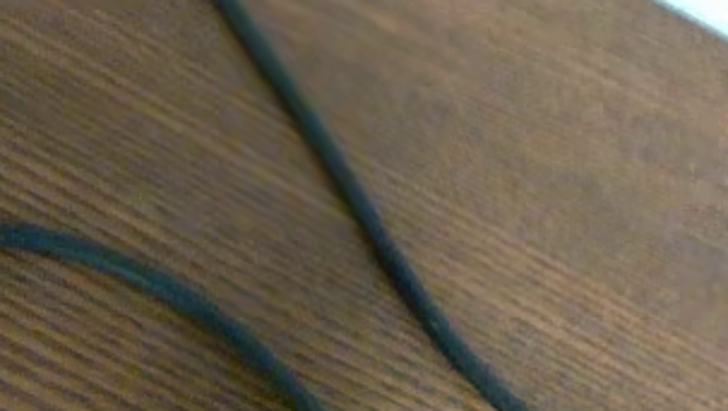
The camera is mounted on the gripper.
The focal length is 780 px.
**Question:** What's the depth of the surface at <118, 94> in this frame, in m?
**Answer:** 0.146 m.

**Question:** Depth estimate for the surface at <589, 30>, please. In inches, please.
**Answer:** 7.2 in.

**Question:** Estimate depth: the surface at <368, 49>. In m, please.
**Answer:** 0.164 m.

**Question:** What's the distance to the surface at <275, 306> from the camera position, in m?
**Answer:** 0.140 m.

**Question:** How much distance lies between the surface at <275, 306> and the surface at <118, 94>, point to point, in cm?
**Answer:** 4.9 cm.

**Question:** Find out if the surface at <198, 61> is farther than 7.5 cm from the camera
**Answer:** Yes.

